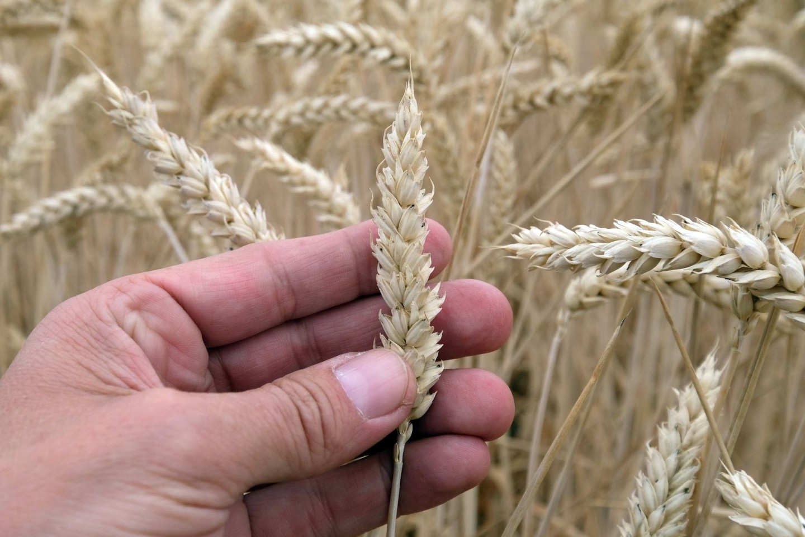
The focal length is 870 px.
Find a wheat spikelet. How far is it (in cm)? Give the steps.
Pixel: (408, 251)
Edge pixels: (406, 87), (415, 418)
Apparent size = √((415 − 406)² + (418 − 87)²) = 331 px
Physical size ≈ 8.7 cm
Distance from the camera = focal length × physical size ÷ apparent size = 870 × 8.7 ÷ 331 = 22.9 cm
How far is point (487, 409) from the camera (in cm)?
27.9
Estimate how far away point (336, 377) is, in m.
0.242
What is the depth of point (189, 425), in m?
0.219
